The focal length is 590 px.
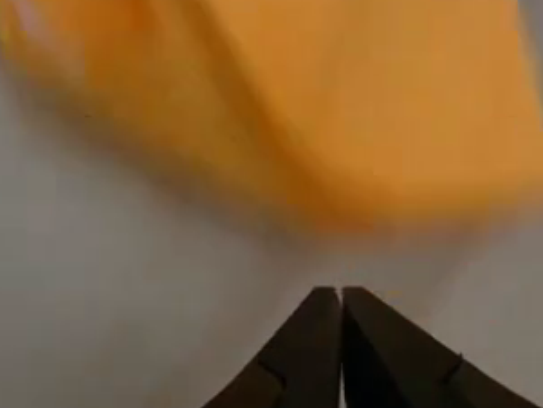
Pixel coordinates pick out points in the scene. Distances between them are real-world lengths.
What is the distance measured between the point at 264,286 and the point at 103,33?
76 mm

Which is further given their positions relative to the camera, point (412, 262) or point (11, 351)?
point (412, 262)

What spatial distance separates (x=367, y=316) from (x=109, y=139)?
0.084 m

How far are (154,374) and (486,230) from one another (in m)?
0.127

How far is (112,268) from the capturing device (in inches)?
5.51

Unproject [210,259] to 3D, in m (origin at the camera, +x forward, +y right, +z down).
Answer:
(0.153, -0.016, 0.014)

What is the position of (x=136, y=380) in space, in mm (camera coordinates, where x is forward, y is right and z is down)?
(138, -32, 42)

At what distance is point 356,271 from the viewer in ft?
0.574

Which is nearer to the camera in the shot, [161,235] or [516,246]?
[161,235]

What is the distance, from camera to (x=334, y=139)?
0.166 metres

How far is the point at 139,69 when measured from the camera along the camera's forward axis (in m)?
0.148

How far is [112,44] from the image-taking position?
5.76 inches

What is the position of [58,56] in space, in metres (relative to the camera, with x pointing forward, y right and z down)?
(0.139, -0.050, -0.035)

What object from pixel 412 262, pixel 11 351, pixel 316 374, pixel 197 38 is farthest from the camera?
pixel 412 262

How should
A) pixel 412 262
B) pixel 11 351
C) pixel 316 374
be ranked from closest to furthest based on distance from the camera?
pixel 316 374 → pixel 11 351 → pixel 412 262

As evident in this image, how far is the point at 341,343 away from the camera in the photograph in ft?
0.275

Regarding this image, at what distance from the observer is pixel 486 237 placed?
0.205 meters

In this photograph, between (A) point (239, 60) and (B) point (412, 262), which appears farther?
(B) point (412, 262)

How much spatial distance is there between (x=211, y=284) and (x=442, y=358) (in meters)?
0.087

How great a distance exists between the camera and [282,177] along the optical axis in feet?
0.533

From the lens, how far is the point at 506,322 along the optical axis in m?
0.204

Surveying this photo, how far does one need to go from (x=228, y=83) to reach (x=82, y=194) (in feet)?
0.155
